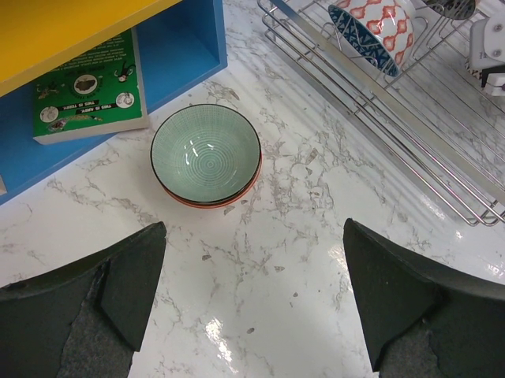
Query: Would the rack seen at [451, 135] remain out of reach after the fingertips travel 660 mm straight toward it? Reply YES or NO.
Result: NO
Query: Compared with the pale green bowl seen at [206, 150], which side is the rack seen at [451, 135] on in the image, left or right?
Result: right
